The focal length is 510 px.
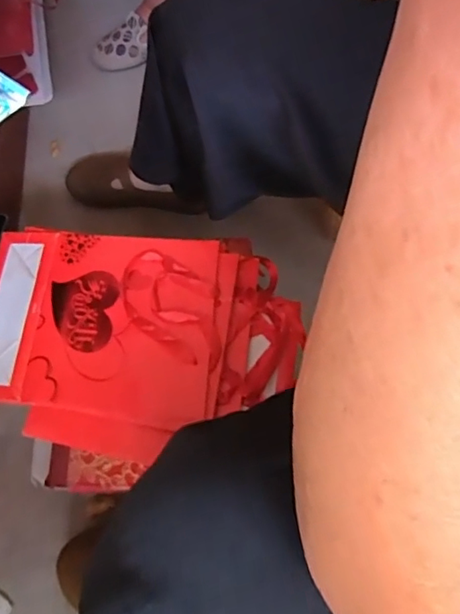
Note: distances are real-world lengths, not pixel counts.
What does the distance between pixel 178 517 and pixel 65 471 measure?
32.3cm

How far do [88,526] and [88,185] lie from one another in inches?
18.92

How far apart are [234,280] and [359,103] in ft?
0.762

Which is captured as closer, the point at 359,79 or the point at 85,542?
the point at 359,79

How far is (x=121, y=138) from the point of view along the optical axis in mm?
989

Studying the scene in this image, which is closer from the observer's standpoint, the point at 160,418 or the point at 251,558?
the point at 251,558

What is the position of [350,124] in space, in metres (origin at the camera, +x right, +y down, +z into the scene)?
(0.104, -0.161, 0.428)

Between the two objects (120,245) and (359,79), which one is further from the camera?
(120,245)

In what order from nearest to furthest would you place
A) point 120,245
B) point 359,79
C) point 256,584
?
point 256,584 < point 359,79 < point 120,245

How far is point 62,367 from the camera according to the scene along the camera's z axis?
0.540 meters

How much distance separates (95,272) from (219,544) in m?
0.387

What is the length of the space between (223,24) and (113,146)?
679 millimetres

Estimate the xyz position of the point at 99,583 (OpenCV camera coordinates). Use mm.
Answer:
(-55, 109, 235)

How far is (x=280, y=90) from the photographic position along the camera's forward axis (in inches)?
15.63

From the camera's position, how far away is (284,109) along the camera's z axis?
0.412 m

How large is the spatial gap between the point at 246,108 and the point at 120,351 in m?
0.279

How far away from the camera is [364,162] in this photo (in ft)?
0.282

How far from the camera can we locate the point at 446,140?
0.069 meters

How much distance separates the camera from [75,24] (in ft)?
3.047

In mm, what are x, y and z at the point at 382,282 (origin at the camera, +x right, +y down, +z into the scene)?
(26, -6, 94)

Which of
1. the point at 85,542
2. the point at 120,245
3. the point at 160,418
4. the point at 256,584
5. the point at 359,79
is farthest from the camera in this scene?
the point at 85,542

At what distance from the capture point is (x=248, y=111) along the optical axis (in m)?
0.407

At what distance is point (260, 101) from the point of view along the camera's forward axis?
401mm
